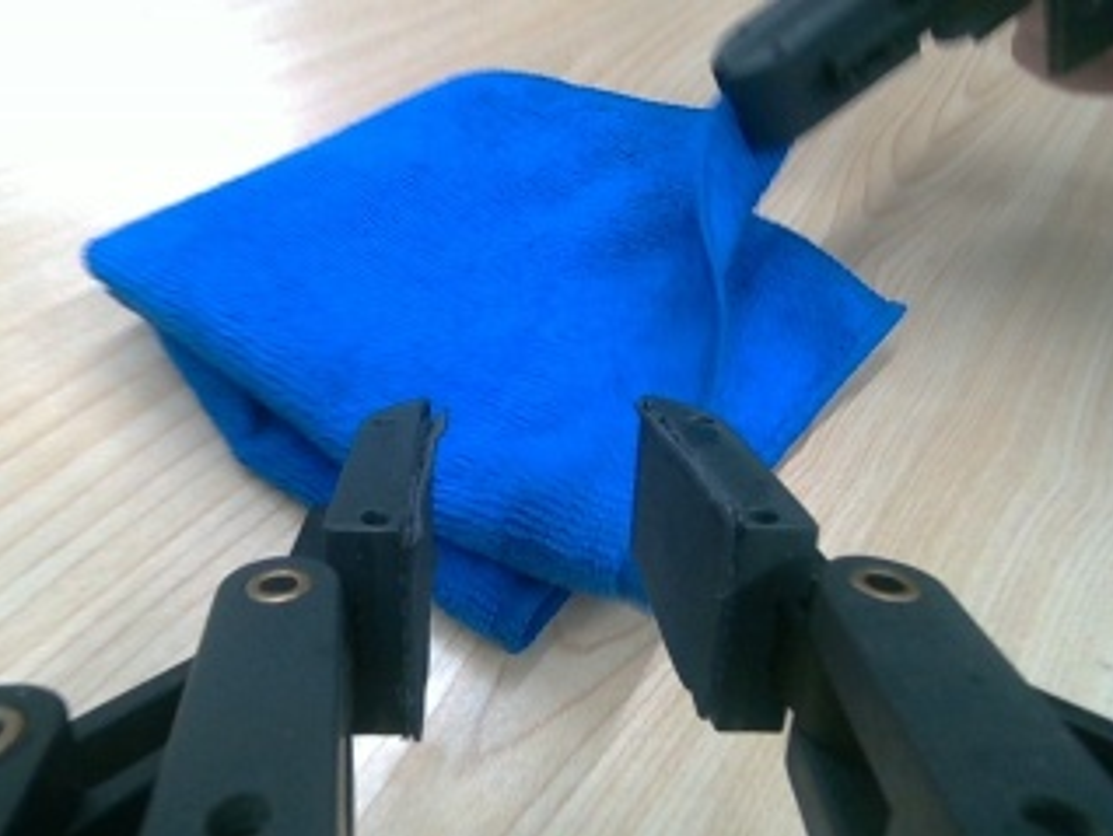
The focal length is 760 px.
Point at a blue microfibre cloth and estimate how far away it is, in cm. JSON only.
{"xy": [505, 257], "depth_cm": 19.7}
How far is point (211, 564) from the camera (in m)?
0.161
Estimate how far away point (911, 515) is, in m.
0.184
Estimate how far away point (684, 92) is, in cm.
30.2
